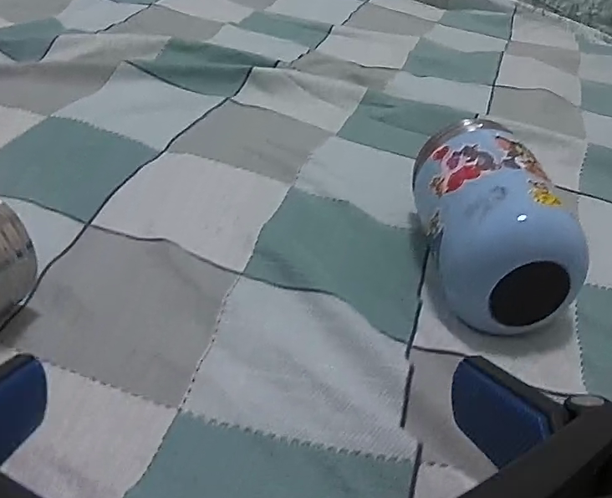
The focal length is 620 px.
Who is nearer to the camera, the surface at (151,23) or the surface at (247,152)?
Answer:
surface at (247,152)
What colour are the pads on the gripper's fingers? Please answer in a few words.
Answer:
Dark blue
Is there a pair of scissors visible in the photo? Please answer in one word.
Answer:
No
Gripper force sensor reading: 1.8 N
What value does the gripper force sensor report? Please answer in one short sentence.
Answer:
The gripper force sensor reports 1.8 N.
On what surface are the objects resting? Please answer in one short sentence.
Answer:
The objects are resting on a cloth with a checkered pattern.
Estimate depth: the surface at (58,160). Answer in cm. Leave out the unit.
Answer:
39.3
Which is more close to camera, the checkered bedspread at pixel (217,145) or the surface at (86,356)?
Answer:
surface at (86,356)
